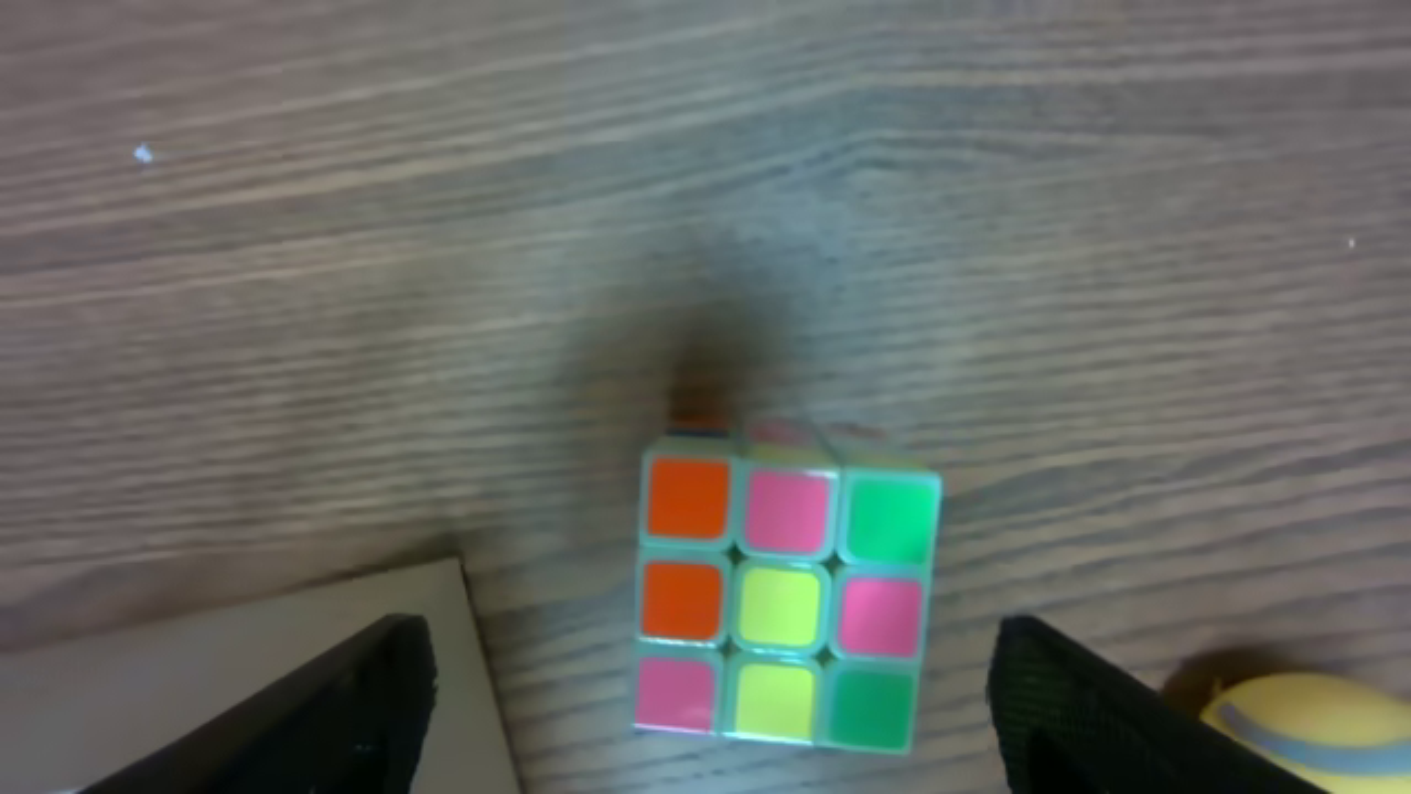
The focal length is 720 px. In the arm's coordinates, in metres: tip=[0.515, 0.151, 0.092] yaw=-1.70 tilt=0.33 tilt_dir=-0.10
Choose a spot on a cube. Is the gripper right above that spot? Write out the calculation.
Cube: pixel (777, 607)
Spot straight below the gripper: (701, 559)
Gap right in the picture ≈ 0.014 m
Gap up in the picture ≈ -0.009 m
Picture right, in the arm's axes = (cos(yaw), sin(yaw)) = (cos(-1.70), sin(-1.70)) = (-0.129, -0.992)
Picture up, in the arm's axes = (-sin(yaw), cos(yaw)) = (0.992, -0.129)
Move = gap right × picture right + gap up × picture up = 0.014 × (-0.129, -0.992) + (-0.009) × (0.992, -0.129) = (-0.011, -0.013) m
Goal = tip + move = (0.515, 0.151) + (-0.011, -0.013) = (0.504, 0.138) m
Distance to move = √((-0.011)² + (-0.013)²) = 0.017 m
Lined up (within 0.02 m)? 0.017 < 0.02, so yes
